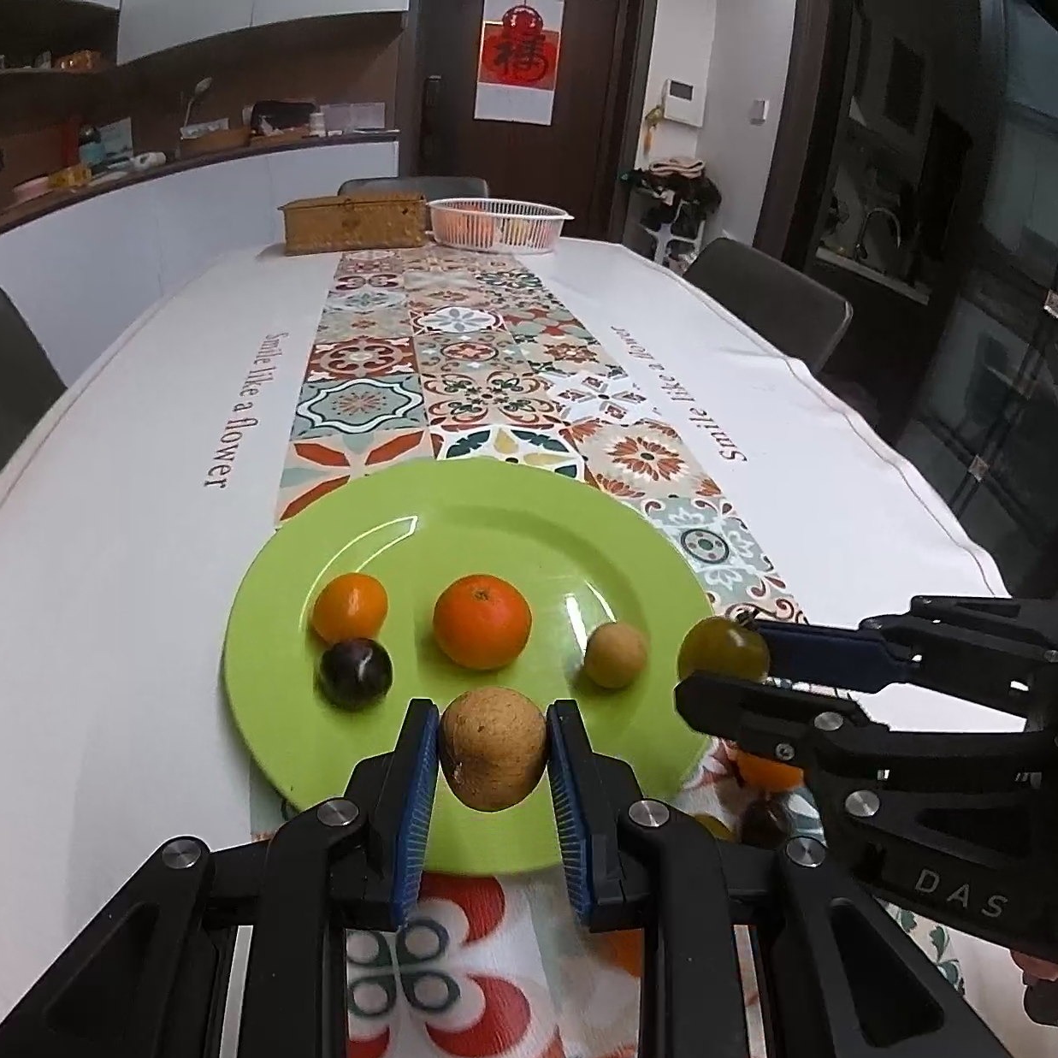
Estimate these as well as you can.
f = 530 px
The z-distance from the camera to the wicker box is 73.0 centimeters.
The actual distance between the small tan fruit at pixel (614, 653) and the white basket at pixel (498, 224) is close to 81.3 centimeters.
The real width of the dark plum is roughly 3.0 centimeters.
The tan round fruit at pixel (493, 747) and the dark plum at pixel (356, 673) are 10.2 centimeters apart.
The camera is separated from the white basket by 72.9 centimeters.
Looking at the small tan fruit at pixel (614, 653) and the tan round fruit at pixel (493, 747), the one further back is the small tan fruit.
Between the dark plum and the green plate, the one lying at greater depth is the green plate.
